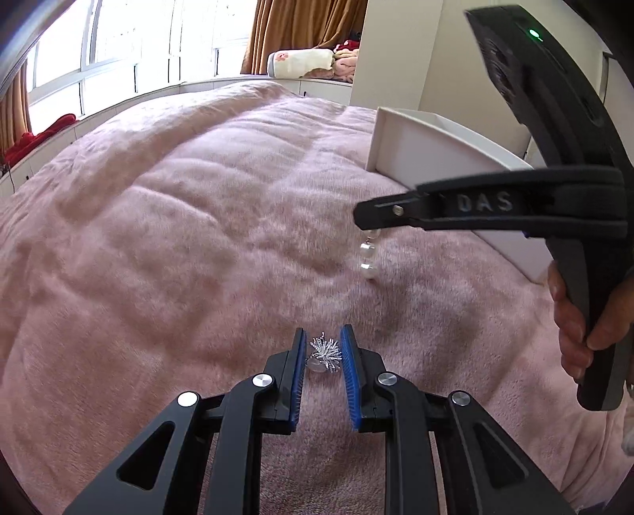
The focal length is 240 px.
[request] If I'm looking through this camera, how far away is the spot at pixel (336, 232) (centimeters)?
[reply] 21.0
[request] At what distance from the camera does the spot at pixel (338, 284) appear (centimeters)?
[reply] 17.5
[request] Depth of the spot at pixel (383, 351) minus depth of the spot at pixel (433, 418) (centimeters)?
[reply] 8.9
[request] Please estimate how far the spot at pixel (458, 400) lies from the spot at pixel (338, 284). I need it in centimeters.
[reply] 12.2
[request] distance from camera to the spot at pixel (119, 303) (centimeters)?
[reply] 11.9
[request] As seen in the photo, which lies farther from the camera: the spot at pixel (459, 153) or the spot at pixel (458, 400)?
[reply] spot at pixel (459, 153)
[request] How far from the spot at pixel (336, 232) is the spot at pixel (459, 153) (centimeters)?
[reply] 17.4
